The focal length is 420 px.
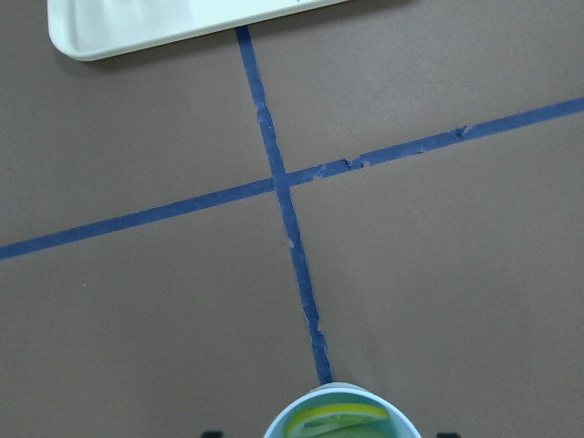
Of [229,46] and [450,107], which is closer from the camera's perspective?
[450,107]

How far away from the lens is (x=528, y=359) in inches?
10.15

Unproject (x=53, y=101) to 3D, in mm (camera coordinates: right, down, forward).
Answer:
(-188, -91, 330)

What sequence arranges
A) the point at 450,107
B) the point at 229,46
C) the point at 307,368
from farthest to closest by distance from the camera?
the point at 229,46 → the point at 450,107 → the point at 307,368

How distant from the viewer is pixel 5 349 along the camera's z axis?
0.292 meters

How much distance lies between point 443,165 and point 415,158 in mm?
19

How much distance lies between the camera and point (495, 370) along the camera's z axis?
0.259 metres

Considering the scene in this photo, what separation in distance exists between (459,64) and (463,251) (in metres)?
0.135

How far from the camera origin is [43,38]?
0.344m

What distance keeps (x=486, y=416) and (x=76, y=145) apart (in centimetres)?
33.8

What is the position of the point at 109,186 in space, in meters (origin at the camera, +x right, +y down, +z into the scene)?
(-0.135, -0.023, 0.310)

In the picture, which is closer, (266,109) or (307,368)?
(307,368)

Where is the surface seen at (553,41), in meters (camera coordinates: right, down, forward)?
(0.185, -0.125, 0.299)

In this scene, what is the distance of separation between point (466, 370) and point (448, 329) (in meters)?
0.026

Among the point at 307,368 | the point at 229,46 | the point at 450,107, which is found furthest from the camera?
the point at 229,46

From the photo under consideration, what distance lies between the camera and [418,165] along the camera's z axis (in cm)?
29.0

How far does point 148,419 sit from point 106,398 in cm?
3.2

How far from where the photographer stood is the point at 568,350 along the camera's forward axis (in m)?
0.257

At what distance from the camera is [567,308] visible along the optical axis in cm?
26.2

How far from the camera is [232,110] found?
0.312 m

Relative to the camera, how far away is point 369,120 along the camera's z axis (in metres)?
0.300

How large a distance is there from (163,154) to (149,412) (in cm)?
17.7

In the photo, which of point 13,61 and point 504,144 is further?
point 13,61
